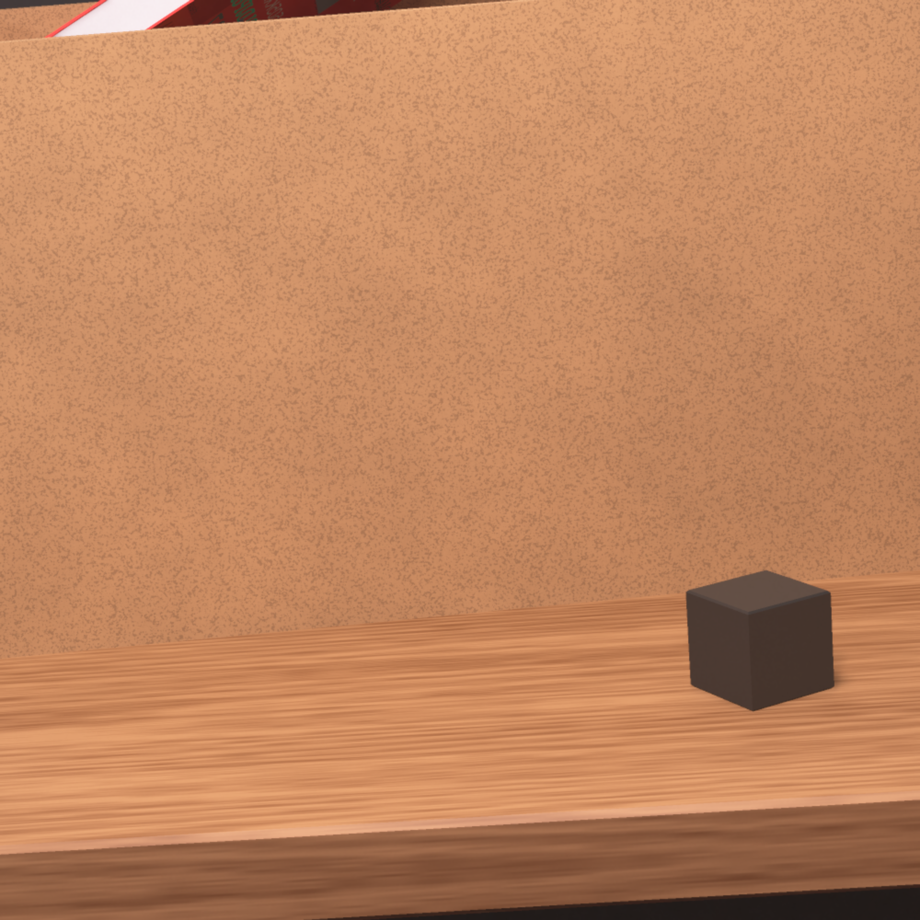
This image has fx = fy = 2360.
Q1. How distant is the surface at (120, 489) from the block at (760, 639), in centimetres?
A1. 24.5 centimetres

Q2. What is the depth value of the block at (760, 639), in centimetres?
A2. 74.4 centimetres

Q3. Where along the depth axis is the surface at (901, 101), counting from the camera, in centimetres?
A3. 84.0 centimetres

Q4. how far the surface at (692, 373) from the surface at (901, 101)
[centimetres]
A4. 12.2 centimetres

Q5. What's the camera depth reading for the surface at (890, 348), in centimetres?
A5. 86.1 centimetres

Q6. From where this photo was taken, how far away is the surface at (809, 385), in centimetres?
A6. 86.1 centimetres

